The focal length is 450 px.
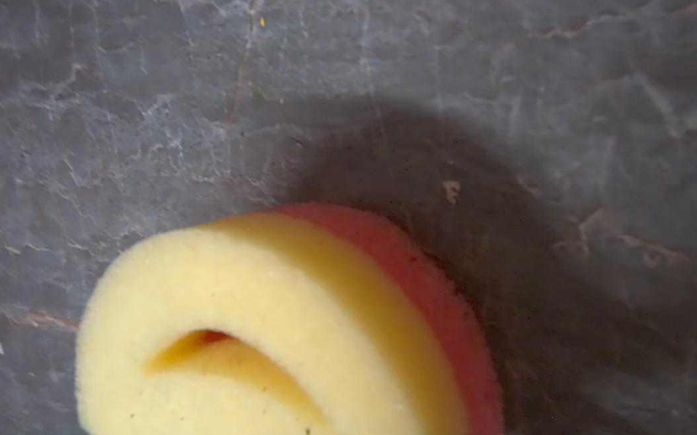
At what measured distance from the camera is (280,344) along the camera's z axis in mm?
86

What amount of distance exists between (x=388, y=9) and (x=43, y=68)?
151mm

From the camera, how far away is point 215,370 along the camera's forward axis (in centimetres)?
9.9

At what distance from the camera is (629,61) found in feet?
0.293

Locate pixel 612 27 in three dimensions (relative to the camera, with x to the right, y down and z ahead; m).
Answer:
(0.056, -0.037, 0.091)

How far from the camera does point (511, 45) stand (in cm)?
10.2

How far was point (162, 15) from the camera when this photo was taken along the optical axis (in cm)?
16.0

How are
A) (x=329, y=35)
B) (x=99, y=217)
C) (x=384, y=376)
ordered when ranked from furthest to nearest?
(x=99, y=217) > (x=329, y=35) > (x=384, y=376)

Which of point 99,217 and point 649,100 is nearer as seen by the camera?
point 649,100

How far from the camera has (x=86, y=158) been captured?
189 millimetres

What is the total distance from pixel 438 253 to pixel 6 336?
225mm

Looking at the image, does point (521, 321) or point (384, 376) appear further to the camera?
point (521, 321)

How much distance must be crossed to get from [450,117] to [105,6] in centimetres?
13.4

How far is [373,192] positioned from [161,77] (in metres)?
0.087

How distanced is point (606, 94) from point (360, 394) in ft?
0.254

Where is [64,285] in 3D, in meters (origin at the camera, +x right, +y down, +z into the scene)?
(-0.118, 0.028, 0.206)

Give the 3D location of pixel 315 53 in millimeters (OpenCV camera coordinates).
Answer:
(-8, -42, 130)

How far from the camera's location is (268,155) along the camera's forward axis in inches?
5.59

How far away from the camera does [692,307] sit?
0.282ft

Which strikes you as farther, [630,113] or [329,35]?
[329,35]

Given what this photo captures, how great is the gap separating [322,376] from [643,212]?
74mm

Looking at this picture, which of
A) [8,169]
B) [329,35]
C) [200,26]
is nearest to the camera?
[329,35]

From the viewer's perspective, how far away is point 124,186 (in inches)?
7.02
